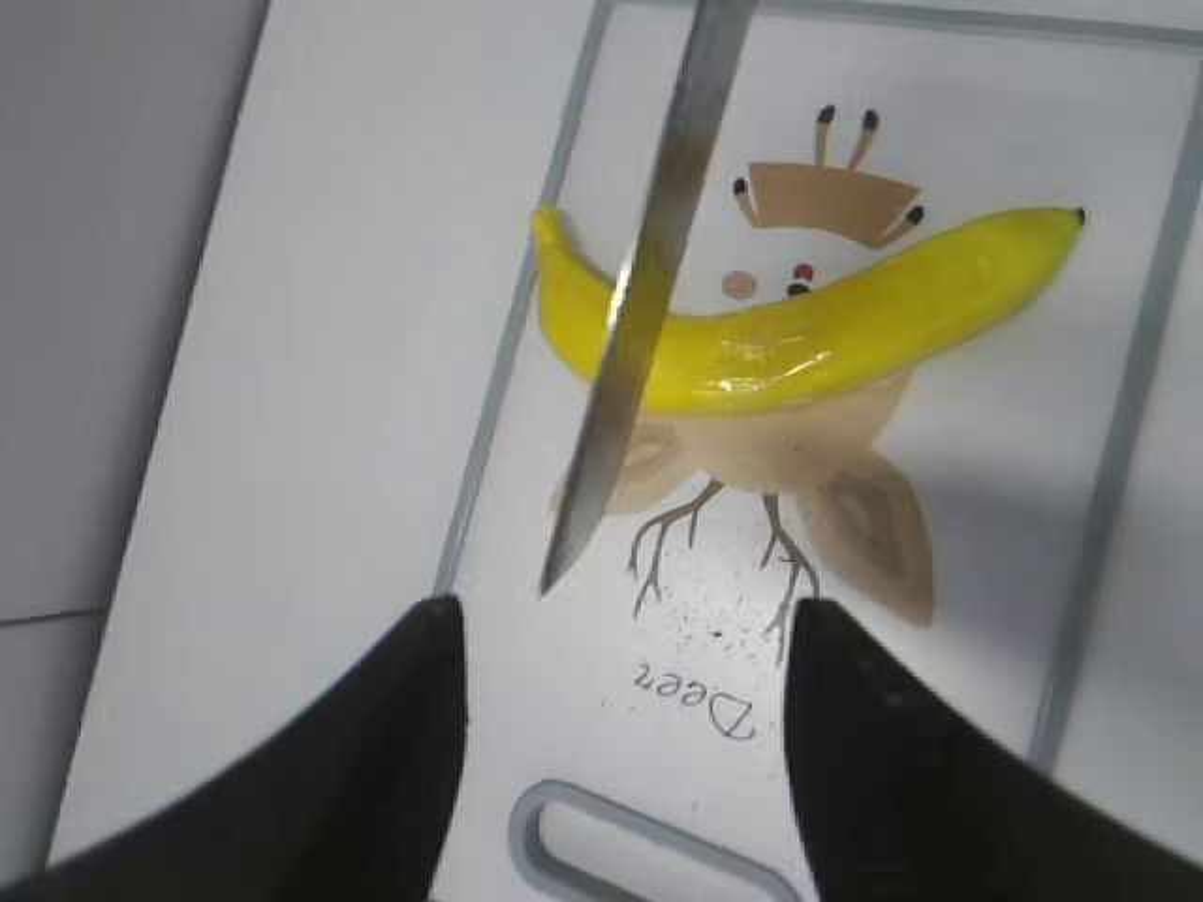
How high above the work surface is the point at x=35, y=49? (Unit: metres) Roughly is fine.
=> 0.09m
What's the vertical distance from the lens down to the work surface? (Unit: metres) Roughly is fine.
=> 0.33m
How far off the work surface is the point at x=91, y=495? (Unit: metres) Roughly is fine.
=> 0.02m
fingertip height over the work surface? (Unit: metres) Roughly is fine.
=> 0.22m
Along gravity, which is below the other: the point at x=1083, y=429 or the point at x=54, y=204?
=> The point at x=1083, y=429
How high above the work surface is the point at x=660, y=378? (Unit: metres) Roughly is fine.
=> 0.04m
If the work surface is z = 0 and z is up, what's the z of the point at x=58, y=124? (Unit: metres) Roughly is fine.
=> 0.07m
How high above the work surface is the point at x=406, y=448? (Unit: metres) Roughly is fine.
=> 0.00m
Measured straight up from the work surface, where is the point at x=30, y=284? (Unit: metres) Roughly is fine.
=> 0.07m
